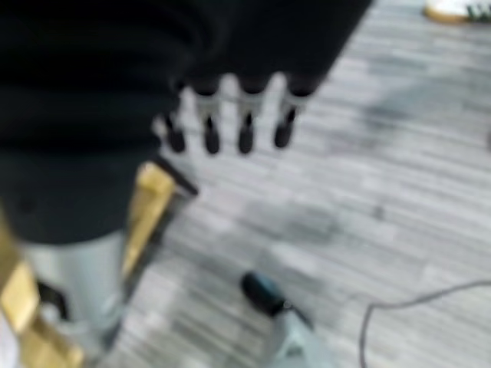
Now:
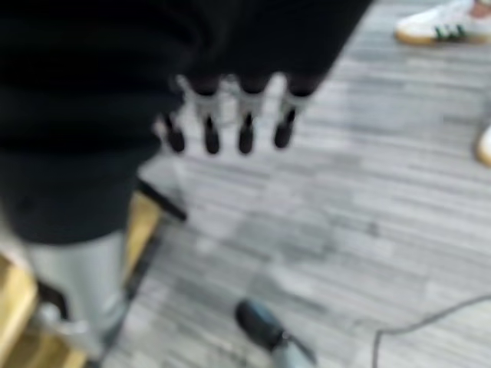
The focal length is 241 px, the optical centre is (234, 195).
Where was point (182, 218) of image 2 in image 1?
[195, 193]
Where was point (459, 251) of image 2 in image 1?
[461, 238]
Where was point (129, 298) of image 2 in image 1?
[144, 264]
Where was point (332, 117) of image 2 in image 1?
[349, 98]
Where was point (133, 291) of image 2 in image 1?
[148, 259]
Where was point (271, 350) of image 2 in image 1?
[272, 316]
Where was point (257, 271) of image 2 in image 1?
[263, 247]
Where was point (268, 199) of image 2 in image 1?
[278, 179]
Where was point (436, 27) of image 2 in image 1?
[467, 6]
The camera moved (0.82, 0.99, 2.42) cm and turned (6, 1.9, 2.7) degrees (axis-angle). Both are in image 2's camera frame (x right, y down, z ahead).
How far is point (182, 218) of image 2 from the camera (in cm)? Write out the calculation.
Same point in image 1: (195, 193)
Lens distortion: small
With the camera's turn undone = (195, 193) rotated by (-6, -1.9, -2.7) degrees = (187, 220)
Shift in x = 187 - 182 = 5 px, too small to triangulate
Estimated depth ≈ 69.8 cm
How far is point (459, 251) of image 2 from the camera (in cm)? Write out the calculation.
Same point in image 1: (461, 238)
Lens distortion: small
With the camera's turn undone = (461, 238) rotated by (-6, -1.9, -2.7) degrees = (453, 252)
Shift in x = 453 - 459 = -6 px, too small to triangulate
Estimated depth ≈ 54.6 cm
